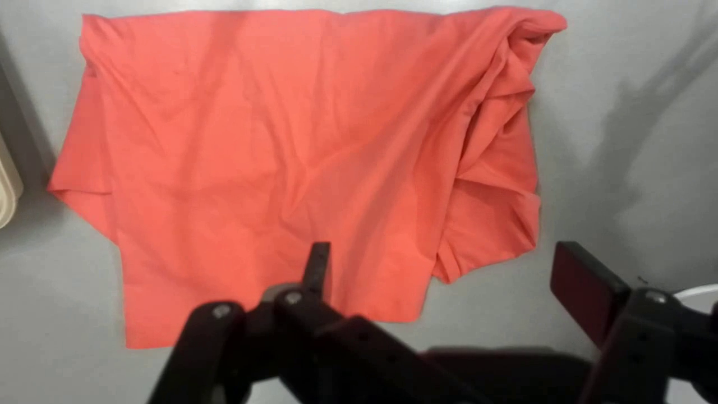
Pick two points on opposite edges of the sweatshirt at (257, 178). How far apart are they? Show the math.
True size ≈ 41.9 cm
Edge pixels: (50, 181), (536, 174)
Size in pixels = √((536 − 50)² + (181 − 174)²) = 486 px
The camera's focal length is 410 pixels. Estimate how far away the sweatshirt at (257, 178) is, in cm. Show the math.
Distance from the camera = focal length × true size ÷ size in pixels = 410 × 41.9 ÷ 486 = 35.3 cm
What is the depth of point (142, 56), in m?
0.34
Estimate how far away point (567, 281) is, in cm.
14.8
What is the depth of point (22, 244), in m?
0.38
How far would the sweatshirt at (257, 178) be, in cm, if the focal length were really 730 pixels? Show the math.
Distance from the camera = focal length × true size ÷ size in pixels = 730 × 41.9 ÷ 486 = 62.9 cm
